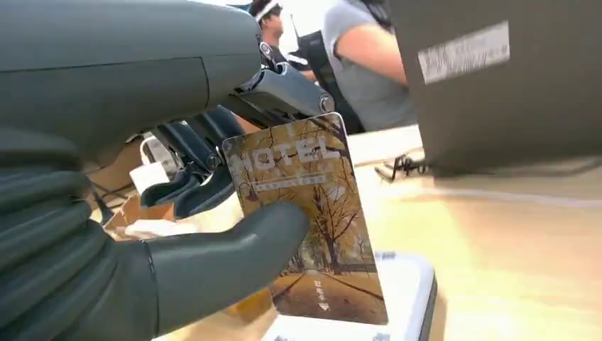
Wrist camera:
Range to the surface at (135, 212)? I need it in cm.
Approx. 34.6cm.
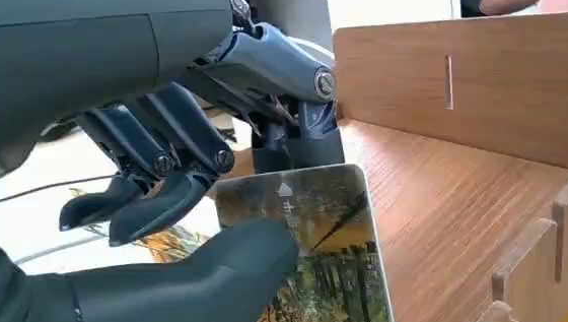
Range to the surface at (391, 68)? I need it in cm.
Approx. 25.5cm.
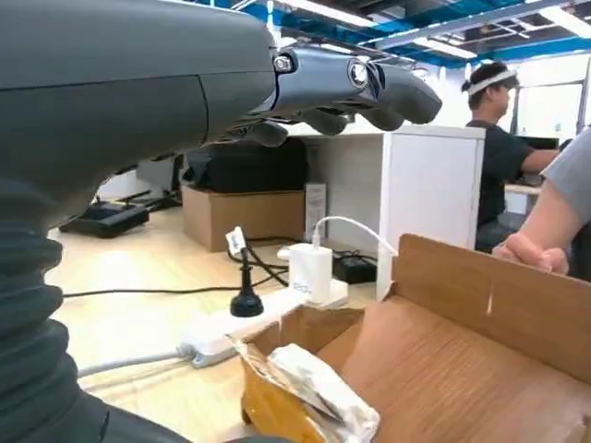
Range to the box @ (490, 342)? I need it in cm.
Approx. 26.6cm.
